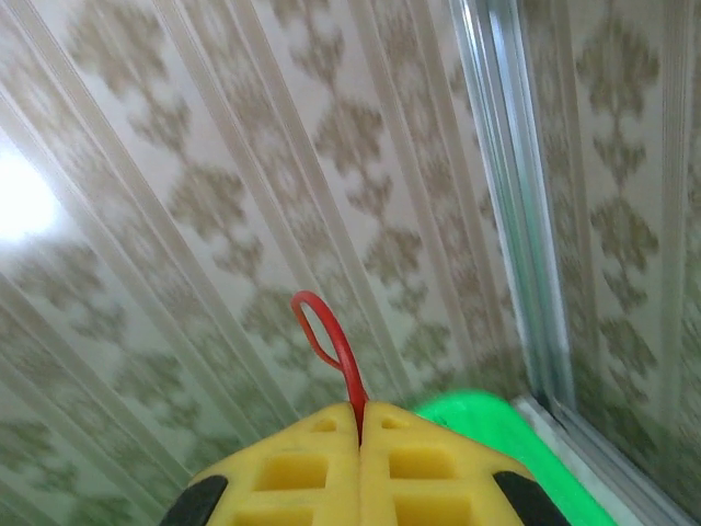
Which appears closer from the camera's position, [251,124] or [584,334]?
[251,124]

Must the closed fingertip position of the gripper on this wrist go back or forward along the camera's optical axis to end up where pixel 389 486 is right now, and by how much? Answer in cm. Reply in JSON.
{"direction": "back", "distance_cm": 3.2}

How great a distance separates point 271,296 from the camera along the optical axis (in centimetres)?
43.6

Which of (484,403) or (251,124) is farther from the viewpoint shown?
(484,403)

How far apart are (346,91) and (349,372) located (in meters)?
0.337

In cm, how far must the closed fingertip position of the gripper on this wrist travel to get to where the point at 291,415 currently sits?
44.5

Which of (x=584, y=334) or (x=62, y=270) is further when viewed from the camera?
(x=584, y=334)

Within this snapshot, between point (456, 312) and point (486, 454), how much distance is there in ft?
1.518

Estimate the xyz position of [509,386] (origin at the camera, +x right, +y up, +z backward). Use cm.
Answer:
(22.1, -17.5, -60.3)

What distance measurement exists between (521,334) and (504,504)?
1.809 feet

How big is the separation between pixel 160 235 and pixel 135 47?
150mm

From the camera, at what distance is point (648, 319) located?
0.378 m

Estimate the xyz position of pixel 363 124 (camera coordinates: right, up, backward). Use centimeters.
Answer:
(0.9, 12.7, -39.3)

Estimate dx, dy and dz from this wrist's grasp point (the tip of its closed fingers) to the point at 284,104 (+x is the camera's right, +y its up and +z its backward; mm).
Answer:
(-61, 171, -273)

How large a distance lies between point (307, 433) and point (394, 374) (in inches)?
18.45

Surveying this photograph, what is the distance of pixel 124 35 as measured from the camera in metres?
0.314

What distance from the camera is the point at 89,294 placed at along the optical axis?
38.1cm

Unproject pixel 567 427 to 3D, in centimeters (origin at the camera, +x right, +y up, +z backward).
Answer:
(29.2, -22.5, -57.8)

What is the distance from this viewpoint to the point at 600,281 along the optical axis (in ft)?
1.372

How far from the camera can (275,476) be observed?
71mm

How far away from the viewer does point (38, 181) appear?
335mm

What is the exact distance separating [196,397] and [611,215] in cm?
44.1

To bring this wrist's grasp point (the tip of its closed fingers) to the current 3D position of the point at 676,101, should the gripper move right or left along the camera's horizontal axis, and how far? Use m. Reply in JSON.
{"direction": "right", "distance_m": 0.201}

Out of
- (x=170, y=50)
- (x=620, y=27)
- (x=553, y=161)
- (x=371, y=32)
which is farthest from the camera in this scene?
(x=553, y=161)

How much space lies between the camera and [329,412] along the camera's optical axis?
8.5 centimetres

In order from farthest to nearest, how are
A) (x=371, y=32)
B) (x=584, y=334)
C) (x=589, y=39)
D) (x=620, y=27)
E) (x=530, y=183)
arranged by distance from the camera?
(x=584, y=334) > (x=530, y=183) > (x=371, y=32) > (x=589, y=39) > (x=620, y=27)

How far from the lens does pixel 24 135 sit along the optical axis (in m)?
0.320
